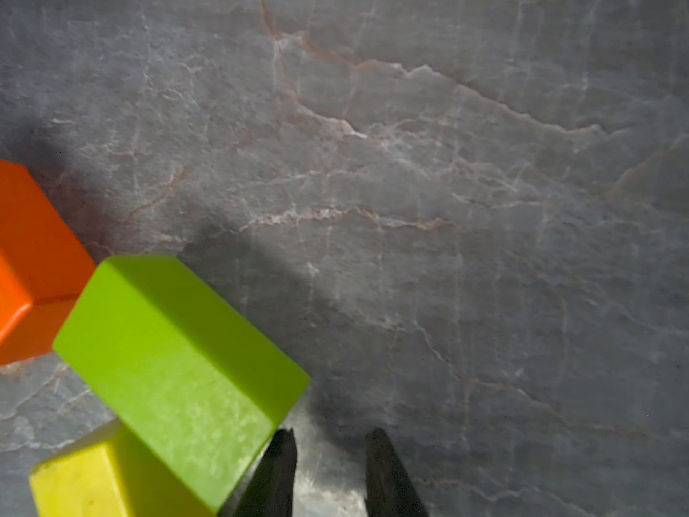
Input: Check which of the surface at x=614, y=395 and the green brick at x=178, y=372 is farther from the camera.
Output: the surface at x=614, y=395
Input: Please report the distance between the lens and the surface at x=594, y=466. Round it.
Output: roughly 10 centimetres
Input: Measure the straight-line distance from the green brick at x=178, y=372 to the surface at x=596, y=196. Round it.
Output: roughly 12 centimetres
Input: What's the distance from my viewpoint to the surface at x=393, y=414? Round it.
Output: roughly 11 centimetres
Input: Guess how far the surface at x=596, y=196 is from the lens. Round it.
Output: roughly 10 centimetres
